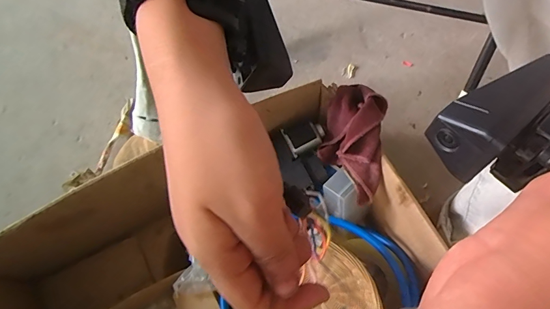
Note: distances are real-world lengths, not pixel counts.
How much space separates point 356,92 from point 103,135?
0.493 m

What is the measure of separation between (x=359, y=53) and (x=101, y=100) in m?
0.544

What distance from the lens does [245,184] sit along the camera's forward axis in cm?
14.6

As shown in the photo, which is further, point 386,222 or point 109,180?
point 386,222

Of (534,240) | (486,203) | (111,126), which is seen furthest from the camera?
(111,126)

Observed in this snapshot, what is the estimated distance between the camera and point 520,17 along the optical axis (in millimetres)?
304

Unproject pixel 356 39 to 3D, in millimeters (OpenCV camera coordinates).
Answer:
(176, -250, 792)

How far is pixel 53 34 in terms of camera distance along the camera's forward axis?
0.805m

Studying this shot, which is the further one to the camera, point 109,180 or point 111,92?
point 111,92

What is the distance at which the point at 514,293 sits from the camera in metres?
0.094

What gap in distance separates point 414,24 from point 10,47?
0.886m

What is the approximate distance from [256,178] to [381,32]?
0.743 metres

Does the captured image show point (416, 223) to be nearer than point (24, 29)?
Yes

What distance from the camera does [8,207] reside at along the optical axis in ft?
2.182

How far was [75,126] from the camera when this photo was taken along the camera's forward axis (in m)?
0.722

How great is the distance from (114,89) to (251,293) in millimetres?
689

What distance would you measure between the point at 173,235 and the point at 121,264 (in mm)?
92

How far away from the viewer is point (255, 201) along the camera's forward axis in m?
0.146

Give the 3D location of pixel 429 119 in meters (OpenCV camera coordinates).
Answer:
(0.300, -0.068, 0.708)

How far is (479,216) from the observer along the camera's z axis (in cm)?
43.4

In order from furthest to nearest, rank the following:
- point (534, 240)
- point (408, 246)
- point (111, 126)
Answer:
point (111, 126)
point (408, 246)
point (534, 240)

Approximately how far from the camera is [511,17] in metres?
0.316

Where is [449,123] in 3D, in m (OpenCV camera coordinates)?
(0.074, -0.013, 0.154)
